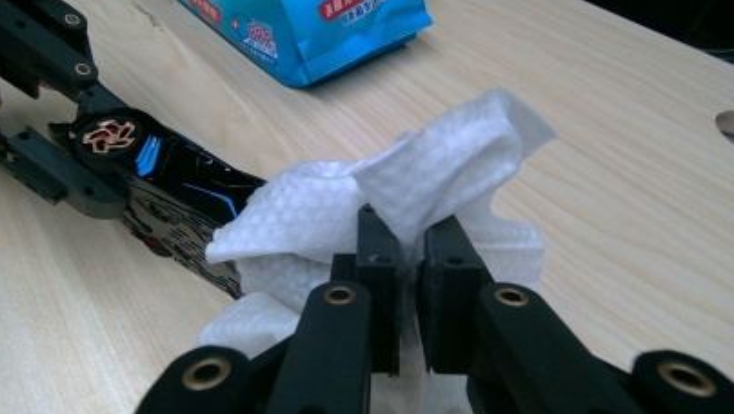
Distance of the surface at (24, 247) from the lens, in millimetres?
177 millimetres.
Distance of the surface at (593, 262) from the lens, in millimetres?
193 millimetres.
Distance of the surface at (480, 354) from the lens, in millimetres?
71 millimetres.
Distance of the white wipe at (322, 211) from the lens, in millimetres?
103 millimetres.
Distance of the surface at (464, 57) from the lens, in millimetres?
299 millimetres.
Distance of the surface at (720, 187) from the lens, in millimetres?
231 millimetres.
